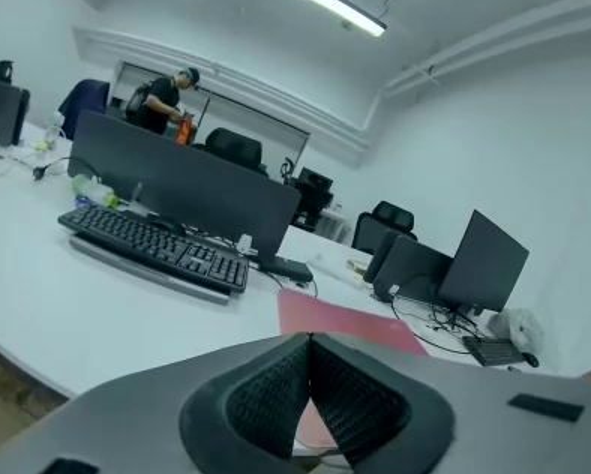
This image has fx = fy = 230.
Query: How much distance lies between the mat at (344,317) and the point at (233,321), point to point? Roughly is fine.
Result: 32 cm
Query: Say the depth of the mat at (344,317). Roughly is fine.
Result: 60 cm
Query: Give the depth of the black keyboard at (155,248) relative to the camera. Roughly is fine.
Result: 45 cm
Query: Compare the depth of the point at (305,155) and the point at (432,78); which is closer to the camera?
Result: The point at (432,78)
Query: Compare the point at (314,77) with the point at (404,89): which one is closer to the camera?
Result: The point at (404,89)
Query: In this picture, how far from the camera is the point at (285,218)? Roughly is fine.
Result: 73 cm
